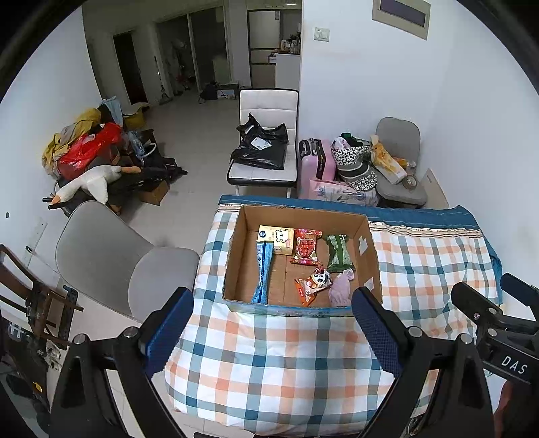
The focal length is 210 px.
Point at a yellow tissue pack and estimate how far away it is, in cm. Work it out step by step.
Position in the image: (277, 236)
Edge pixels: (257, 238), (293, 242)
Size in pixels = sqrt((293 - 257)^2 + (242 - 238)^2) = 36 px
Actual size ≈ 9.3 cm
Depth = focal length * actual size / size in pixels = 210 * 9.3 / 36 = 54.3 cm
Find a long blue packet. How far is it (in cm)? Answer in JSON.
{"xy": [263, 272], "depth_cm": 48.4}
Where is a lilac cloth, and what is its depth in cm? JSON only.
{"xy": [339, 289], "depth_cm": 45.3}
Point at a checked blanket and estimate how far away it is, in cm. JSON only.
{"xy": [283, 364], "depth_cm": 38.9}
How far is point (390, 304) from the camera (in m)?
0.465
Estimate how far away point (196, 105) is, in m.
3.065
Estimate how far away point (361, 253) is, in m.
0.519
